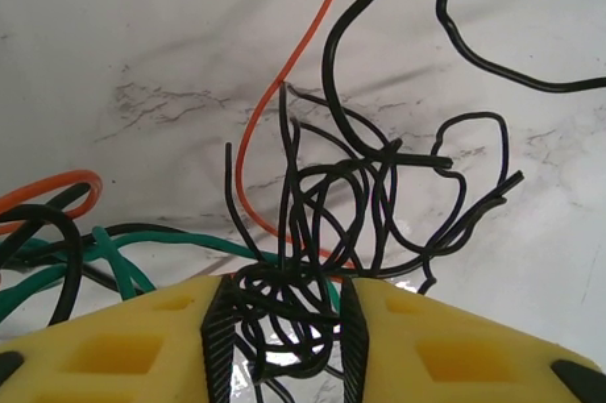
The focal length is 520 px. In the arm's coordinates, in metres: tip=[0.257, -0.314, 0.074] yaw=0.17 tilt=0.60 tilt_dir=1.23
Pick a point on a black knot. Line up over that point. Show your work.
Black knot: at (326, 212)
Spot straight below the gripper: (224, 245)
Offset right in the image ≈ 0.032 m
Offset up in the image ≈ 0.009 m
Image right, in the arm's axes = (cos(yaw), sin(yaw)) = (cos(0.17), sin(0.17)) = (0.986, 0.169)
Image up, in the arm's axes = (-sin(yaw), cos(yaw)) = (-0.169, 0.986)
Move = offset right · image right + offset up · image up = 0.032 · (0.986, 0.169) + 0.009 · (-0.169, 0.986) = (0.030, 0.014) m
Target = tip + move = (0.257, -0.314) + (0.030, 0.014) = (0.287, -0.300) m
Distance to move = √(0.030² + 0.014²) = 0.033 m
Lined up to begin with (within 0.02 m)? 0.033 ≥ 0.02, so no
